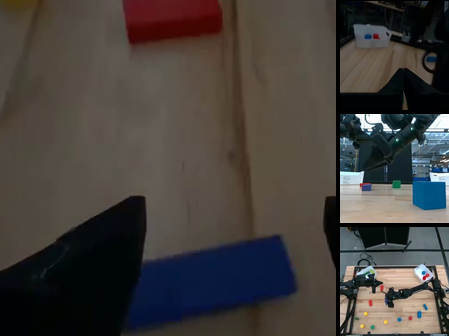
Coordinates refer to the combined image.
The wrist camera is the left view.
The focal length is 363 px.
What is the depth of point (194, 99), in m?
0.216
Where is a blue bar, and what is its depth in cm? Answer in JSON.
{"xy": [211, 279], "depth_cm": 15.1}
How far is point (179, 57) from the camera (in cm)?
23.3
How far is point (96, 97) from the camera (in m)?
0.217
